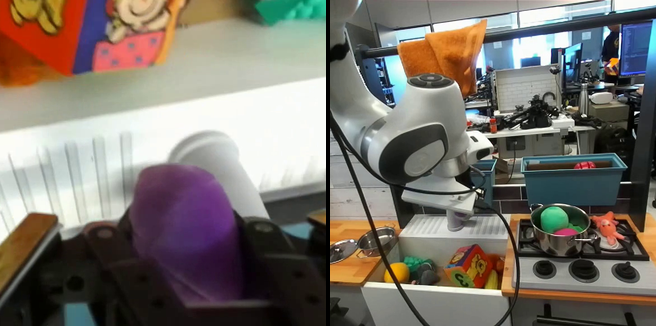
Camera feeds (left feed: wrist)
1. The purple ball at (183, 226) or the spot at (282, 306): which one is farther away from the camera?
the purple ball at (183, 226)
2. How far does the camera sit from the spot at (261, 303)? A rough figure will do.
10 centimetres
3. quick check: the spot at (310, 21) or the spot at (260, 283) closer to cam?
the spot at (260, 283)
